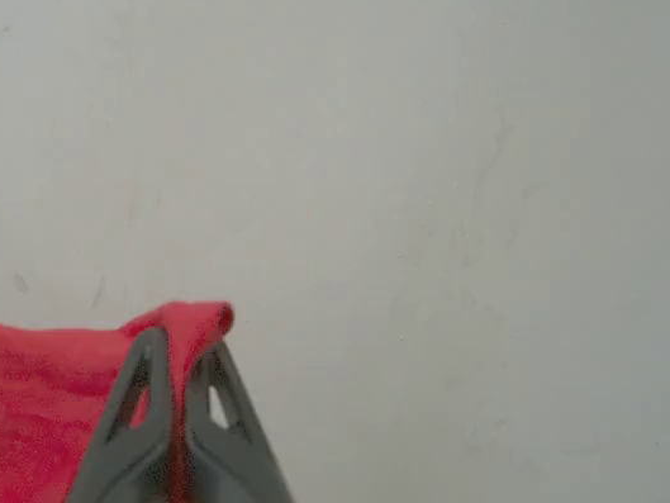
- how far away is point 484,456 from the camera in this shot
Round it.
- Approx. 49 cm
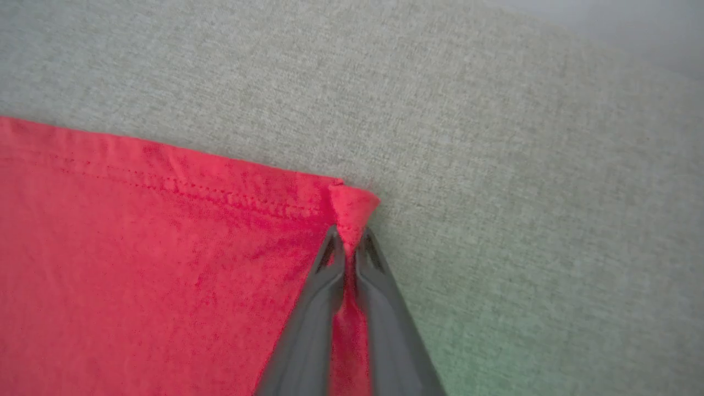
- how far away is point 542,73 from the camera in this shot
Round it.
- Approx. 11 cm
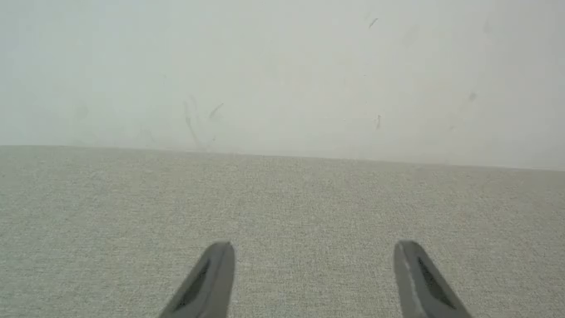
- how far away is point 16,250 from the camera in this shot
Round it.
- Approx. 30 cm
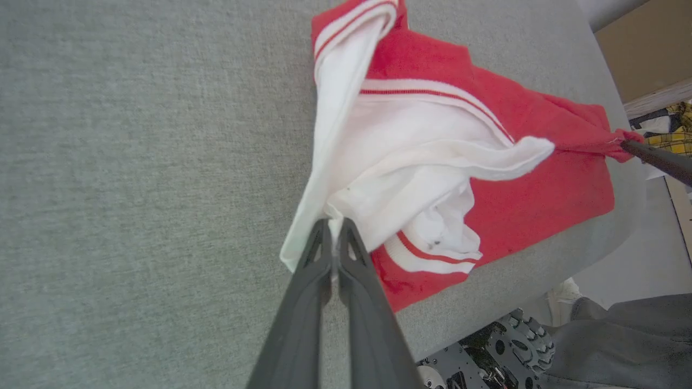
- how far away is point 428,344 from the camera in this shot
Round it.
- Approx. 18 cm
